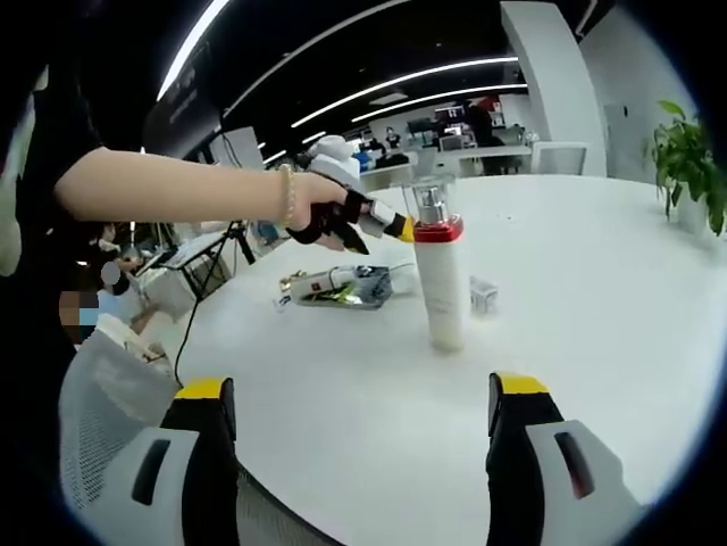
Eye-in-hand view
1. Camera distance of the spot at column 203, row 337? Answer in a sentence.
Measured from the camera, the spot at column 203, row 337 is 15.8 inches away.
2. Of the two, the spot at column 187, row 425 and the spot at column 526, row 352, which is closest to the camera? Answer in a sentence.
Of the spot at column 187, row 425 and the spot at column 526, row 352, the camera is closer to the spot at column 187, row 425.
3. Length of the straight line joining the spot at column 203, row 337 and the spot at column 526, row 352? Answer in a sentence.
The spot at column 203, row 337 and the spot at column 526, row 352 are 20.9 inches apart.
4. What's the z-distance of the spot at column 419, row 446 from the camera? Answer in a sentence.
The range from the camera to the spot at column 419, row 446 is 5.9 inches.
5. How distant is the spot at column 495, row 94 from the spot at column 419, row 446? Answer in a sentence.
The estimated distance from the spot at column 495, row 94 to the spot at column 419, row 446 is 244.9 inches.
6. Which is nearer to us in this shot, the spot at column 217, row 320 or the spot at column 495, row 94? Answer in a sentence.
Looking at the spot at column 217, row 320 and the spot at column 495, row 94, what sits nearer the lens is the spot at column 217, row 320.
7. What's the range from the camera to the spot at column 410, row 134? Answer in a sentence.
The photo places the spot at column 410, row 134 at a depth of 187.2 inches.
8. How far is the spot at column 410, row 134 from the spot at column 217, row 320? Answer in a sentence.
The distance separating the spot at column 410, row 134 and the spot at column 217, row 320 is roughly 220.5 inches.
